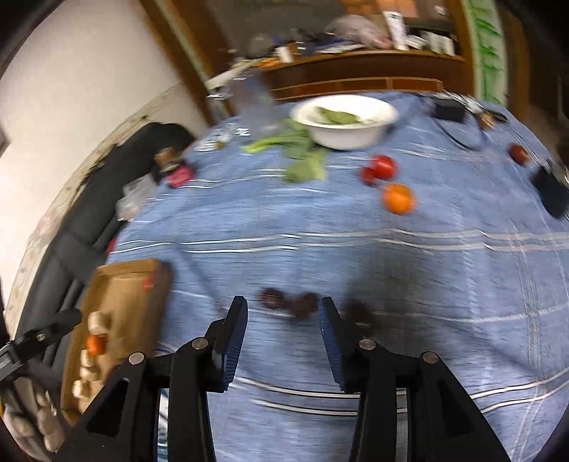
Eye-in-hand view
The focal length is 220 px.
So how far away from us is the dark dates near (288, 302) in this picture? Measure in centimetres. 19.1 centimetres
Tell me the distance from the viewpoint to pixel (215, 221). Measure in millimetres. 299 millimetres
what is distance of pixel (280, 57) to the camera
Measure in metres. 0.683 metres
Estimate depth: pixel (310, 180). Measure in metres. 0.274 metres
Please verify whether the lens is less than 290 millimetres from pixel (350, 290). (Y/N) Y
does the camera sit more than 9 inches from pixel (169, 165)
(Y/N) Y
